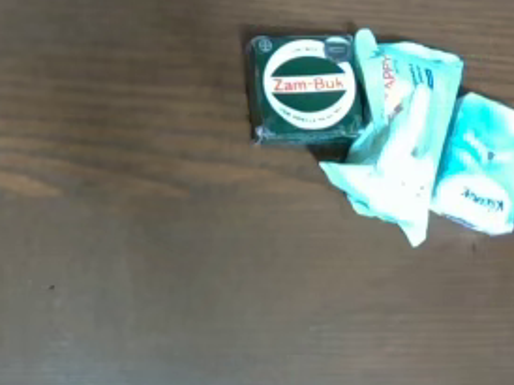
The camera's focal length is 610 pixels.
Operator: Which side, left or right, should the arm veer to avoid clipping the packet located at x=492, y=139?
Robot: Left
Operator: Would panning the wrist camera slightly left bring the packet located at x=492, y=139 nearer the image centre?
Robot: No
